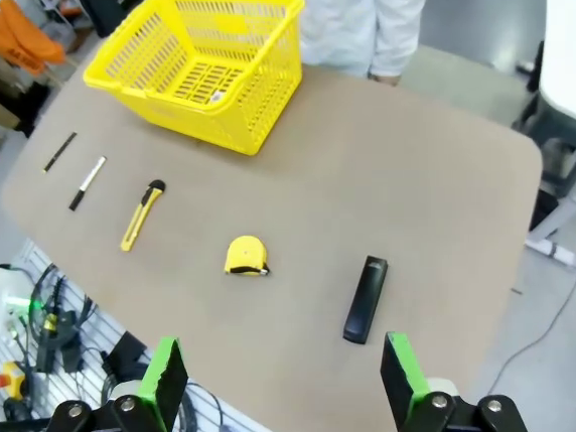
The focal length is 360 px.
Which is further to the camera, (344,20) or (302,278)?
(344,20)

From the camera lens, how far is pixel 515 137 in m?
0.530

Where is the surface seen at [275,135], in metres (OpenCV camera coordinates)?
(-0.022, -0.142, 0.636)

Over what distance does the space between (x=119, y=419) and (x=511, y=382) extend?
150.8 cm

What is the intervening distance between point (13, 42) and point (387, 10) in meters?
2.371

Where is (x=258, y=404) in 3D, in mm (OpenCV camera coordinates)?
(-43, 270, 477)

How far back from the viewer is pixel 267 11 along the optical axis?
556 millimetres

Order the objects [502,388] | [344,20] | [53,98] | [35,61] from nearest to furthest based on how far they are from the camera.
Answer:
[344,20] → [502,388] → [35,61] → [53,98]

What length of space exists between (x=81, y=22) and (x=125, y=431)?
12.421ft

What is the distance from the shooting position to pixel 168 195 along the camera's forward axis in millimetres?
645

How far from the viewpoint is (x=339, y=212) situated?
0.556 metres

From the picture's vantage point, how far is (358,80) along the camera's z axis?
639 mm

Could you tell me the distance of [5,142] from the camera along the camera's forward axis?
2404 mm

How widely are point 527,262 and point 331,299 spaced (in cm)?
119.3

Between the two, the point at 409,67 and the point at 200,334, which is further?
the point at 409,67

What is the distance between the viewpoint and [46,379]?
73.0 cm

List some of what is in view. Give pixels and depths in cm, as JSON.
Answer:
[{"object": "tape measure", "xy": [246, 256], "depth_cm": 54.1}, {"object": "basket", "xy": [198, 61], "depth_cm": 75.2}]

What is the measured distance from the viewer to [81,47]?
8.396 ft
